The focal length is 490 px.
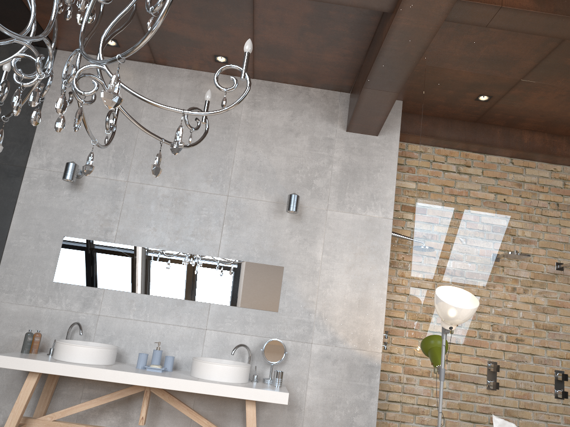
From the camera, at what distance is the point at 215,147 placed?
434 centimetres

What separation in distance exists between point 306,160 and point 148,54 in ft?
5.50

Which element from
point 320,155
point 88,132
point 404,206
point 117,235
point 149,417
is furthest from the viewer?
point 404,206

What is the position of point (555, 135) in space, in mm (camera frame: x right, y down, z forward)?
(2116, -612, 3865)

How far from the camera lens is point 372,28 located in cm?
356

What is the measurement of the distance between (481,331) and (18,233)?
370 cm

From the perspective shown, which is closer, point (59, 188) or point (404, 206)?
point (59, 188)

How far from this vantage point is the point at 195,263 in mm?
4096

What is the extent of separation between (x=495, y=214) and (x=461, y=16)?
4.87 feet

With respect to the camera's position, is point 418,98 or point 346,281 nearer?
point 346,281

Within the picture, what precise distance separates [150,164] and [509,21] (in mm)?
2924

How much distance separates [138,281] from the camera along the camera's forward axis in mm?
4037

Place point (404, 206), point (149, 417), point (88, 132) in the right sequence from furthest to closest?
point (404, 206)
point (149, 417)
point (88, 132)

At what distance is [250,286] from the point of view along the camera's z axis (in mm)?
4079

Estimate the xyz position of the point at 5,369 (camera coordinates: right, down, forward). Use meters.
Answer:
(-2.17, 1.21, 3.83)

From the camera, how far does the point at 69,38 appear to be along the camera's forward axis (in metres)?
4.24

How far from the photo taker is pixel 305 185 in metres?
4.31

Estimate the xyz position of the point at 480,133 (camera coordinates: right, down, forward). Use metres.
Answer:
(1.51, -0.62, 3.83)

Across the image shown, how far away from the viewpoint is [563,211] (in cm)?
373

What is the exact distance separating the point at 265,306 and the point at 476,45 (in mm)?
2566

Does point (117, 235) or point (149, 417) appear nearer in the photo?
point (149, 417)

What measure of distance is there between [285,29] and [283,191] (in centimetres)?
132

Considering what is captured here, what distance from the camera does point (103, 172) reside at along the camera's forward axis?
4230mm
